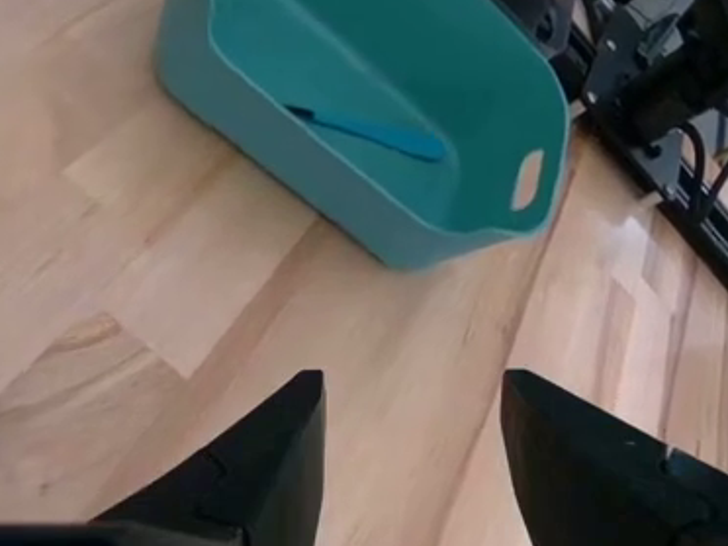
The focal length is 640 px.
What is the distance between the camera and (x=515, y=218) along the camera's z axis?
0.325 metres

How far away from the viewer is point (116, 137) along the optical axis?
272 millimetres

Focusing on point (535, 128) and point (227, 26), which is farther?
point (535, 128)

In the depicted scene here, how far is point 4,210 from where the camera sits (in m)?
0.232

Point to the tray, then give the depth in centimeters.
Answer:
(388, 94), 39.6 centimeters

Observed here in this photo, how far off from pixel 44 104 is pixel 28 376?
4.47 inches

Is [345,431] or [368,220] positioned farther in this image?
[368,220]

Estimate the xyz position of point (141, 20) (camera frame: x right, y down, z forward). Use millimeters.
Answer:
(-107, -121, 305)

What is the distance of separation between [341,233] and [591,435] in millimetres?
255

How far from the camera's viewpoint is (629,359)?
1.467 ft

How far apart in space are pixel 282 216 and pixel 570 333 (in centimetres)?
21.6

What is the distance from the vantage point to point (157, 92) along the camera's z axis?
294mm

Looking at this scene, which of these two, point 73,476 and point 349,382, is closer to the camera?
point 73,476

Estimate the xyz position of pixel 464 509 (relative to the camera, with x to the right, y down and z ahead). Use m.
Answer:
(0.049, 0.116, 0.307)

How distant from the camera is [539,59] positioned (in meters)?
0.367

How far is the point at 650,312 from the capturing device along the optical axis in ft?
1.614

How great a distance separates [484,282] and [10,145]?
0.843 feet

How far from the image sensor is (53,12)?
0.910ft
